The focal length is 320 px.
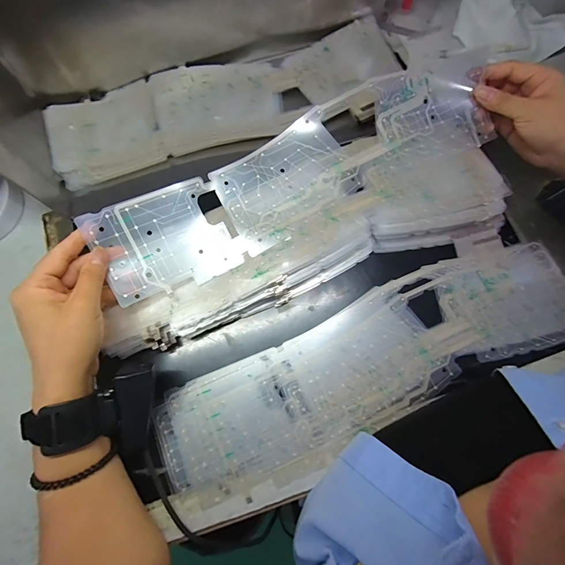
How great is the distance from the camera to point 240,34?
421 mm

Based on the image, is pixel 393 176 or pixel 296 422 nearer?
pixel 296 422

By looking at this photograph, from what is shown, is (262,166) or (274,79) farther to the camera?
(274,79)

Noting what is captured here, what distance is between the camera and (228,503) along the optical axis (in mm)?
302

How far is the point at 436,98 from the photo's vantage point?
0.36 metres

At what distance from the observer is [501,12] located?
1.438 ft

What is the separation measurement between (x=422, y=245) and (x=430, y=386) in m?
0.15

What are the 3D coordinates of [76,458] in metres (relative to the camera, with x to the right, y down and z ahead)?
(-0.162, 0.138, 0.251)

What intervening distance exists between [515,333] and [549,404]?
118 millimetres

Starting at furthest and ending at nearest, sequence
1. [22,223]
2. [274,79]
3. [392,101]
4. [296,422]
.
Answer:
[274,79] > [22,223] > [392,101] > [296,422]

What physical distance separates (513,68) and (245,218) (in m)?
0.32

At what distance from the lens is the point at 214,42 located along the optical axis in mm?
415

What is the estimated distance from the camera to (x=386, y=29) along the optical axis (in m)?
0.47

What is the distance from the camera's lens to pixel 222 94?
41.9cm

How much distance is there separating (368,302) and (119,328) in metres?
0.26

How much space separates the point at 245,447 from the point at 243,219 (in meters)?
0.23

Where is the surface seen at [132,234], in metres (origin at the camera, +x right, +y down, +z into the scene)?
(-0.143, -0.045, 0.305)

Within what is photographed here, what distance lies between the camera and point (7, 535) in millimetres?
296

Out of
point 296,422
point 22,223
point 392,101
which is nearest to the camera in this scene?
point 296,422

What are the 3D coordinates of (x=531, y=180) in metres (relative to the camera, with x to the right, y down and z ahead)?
(0.311, -0.128, 0.398)

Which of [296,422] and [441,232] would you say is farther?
[441,232]

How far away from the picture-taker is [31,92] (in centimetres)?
39.4

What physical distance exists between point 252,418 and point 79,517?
0.498 feet
